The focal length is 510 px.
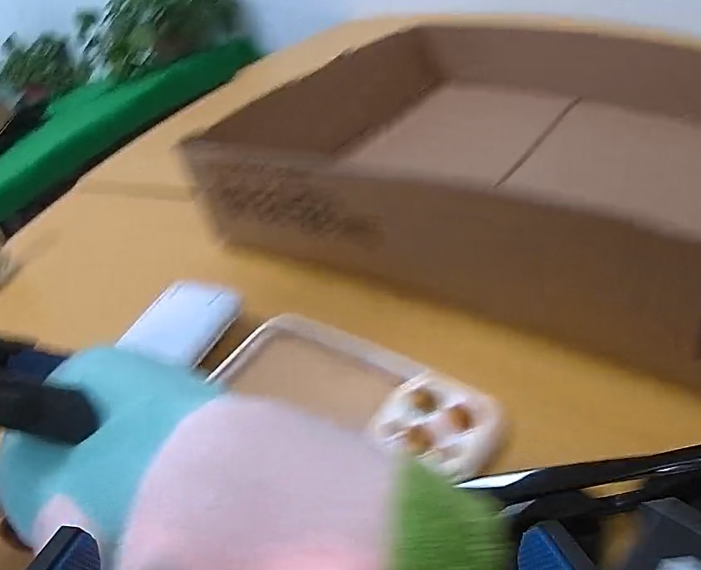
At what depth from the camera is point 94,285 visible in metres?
0.405

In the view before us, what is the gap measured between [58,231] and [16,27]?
2.056 metres

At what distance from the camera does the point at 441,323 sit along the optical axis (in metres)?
0.272

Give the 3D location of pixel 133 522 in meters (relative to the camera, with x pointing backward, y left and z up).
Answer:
(-0.120, 0.060, -0.063)

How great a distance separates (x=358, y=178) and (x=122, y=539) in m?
0.200

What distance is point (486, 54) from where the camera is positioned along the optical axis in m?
0.503

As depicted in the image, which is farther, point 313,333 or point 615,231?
point 313,333

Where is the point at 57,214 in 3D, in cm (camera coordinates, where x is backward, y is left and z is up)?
(-58.8, 37.7, 10.7)

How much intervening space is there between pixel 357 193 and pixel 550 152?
20.2 centimetres

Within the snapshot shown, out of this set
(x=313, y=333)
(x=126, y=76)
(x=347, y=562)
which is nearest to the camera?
(x=347, y=562)

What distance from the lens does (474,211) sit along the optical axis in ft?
0.757

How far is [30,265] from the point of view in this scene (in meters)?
0.493

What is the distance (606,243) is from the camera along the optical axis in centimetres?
19.5

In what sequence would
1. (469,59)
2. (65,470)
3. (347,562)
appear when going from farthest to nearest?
(469,59) → (65,470) → (347,562)

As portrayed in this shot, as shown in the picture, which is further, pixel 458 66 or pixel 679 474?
pixel 458 66

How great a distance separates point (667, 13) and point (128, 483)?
3.380 feet

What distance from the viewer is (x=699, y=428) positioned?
185mm

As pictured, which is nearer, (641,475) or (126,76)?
(641,475)

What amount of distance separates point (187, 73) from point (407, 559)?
4.469ft

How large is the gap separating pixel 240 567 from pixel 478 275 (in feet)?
0.617

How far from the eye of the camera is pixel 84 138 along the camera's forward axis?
1.042 m

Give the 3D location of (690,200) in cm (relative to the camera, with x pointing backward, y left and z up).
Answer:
(-30.2, -24.0, 7.1)

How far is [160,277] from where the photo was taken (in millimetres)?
382
